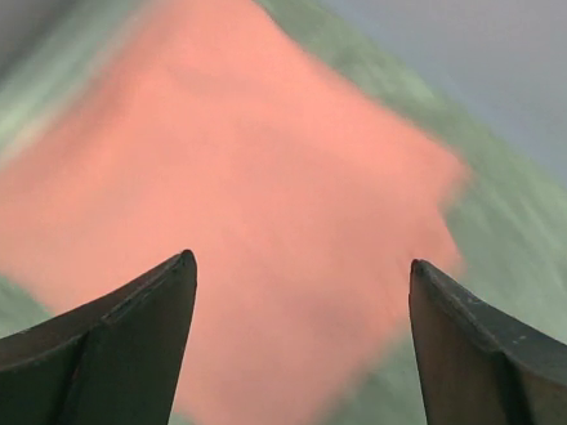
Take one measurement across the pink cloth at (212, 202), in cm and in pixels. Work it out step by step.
Actual size ≈ 25.2 cm
Edges: (82, 99), (388, 343)
Size in pixels = sqrt((388 - 82)^2 + (343 - 99)^2) = 391 px
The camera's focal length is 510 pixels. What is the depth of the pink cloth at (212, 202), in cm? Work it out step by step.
Distance = focal length * actual size / size in pixels = 510 * 25.2 / 391 = 32.9 cm
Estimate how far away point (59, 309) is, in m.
0.298
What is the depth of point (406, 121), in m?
0.356
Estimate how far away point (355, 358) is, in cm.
32.2
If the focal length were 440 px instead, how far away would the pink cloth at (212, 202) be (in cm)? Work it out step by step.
Distance = focal length * actual size / size in pixels = 440 * 25.2 / 391 = 28.4 cm
